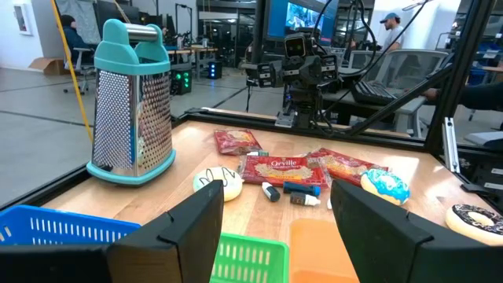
After a horizontal flip of the image, would the red snack packet near (284, 168) sit on the left side of the teal-framed grater?
yes
From the camera's view, to catch the teal-framed grater before it topples sideways into the red snack packet near (284, 168), put the support on its right or left side?
right
